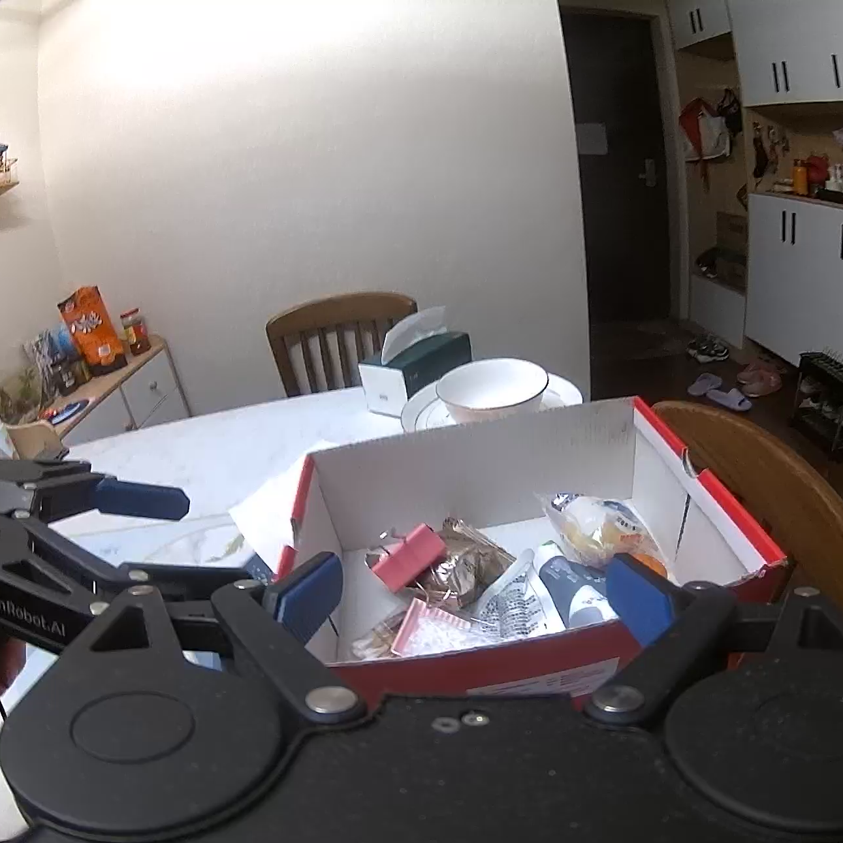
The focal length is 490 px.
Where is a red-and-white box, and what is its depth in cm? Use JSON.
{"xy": [485, 473], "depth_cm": 40.8}
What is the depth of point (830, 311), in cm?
159.9
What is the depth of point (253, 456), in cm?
60.7
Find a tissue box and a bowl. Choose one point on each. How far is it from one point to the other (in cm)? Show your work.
Tissue box: at (430, 358), depth ≈ 64.0 cm
Bowl: at (481, 390), depth ≈ 53.0 cm
Difference across the image ≈ 8.7 cm
Depth difference = 64.0 − 53.0 = 11.0 cm
Straight-line distance = √(difference across the image² + depth difference²) = √(8.7² + 11.0²) = 14.0 cm
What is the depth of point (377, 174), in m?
1.137
